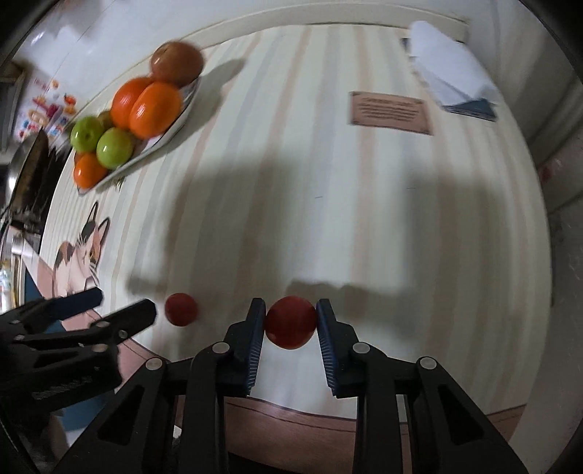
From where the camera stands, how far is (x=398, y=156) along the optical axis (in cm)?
15.6

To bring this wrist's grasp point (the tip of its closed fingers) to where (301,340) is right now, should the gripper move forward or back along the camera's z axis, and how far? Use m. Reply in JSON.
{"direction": "back", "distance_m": 0.019}

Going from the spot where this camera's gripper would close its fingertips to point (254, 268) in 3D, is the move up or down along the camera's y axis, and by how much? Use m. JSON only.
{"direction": "up", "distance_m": 0.021}

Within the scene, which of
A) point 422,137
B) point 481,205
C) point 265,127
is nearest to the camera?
point 481,205

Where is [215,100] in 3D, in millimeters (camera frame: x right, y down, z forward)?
(-92, -180, 222)

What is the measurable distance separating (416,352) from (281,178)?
16.7 cm

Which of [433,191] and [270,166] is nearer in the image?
[433,191]

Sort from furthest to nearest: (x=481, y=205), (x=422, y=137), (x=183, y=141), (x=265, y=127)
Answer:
(x=183, y=141), (x=265, y=127), (x=422, y=137), (x=481, y=205)

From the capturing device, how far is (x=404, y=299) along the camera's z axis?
0.136 m

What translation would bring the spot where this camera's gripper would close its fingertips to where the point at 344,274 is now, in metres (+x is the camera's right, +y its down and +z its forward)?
(0.036, -0.018, 0.020)

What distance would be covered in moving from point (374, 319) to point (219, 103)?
27.4cm

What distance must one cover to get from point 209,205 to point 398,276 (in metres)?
0.162

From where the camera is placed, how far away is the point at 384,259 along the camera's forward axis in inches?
5.68

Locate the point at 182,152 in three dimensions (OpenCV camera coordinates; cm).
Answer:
(-11.9, -10.5, 21.3)

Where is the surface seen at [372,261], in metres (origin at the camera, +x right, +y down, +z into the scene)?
(0.057, 0.010, 0.146)

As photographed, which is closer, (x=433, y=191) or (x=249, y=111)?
(x=433, y=191)

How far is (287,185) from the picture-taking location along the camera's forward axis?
172 millimetres

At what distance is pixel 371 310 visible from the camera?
0.458 feet

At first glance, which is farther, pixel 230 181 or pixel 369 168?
pixel 230 181

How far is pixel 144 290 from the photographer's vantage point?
0.618ft

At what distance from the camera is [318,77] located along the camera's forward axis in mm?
193

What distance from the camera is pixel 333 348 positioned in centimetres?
7.7

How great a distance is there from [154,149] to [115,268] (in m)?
0.146

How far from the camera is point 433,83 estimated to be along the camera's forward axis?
0.471ft

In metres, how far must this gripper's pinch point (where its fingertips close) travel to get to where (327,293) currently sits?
0.032

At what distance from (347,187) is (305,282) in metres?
0.077

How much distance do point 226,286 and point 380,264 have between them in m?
0.114
